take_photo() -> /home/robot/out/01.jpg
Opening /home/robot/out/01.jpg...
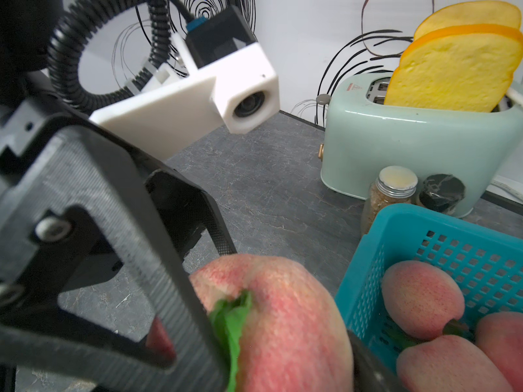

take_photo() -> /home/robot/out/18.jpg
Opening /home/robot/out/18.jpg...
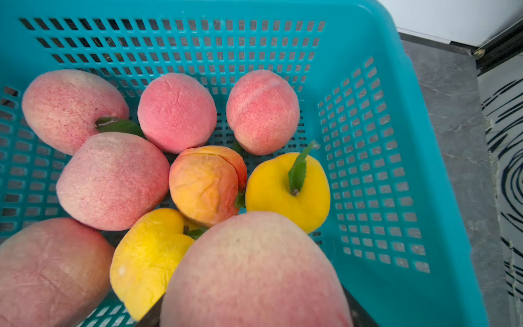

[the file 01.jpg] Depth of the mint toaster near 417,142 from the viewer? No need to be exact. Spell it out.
Twenty-nine centimetres.
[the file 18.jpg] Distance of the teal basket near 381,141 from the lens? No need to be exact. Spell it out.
Sixteen centimetres.
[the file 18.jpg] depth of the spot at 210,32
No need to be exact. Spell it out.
Sixteen centimetres.
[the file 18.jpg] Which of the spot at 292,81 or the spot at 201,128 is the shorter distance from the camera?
The spot at 201,128.
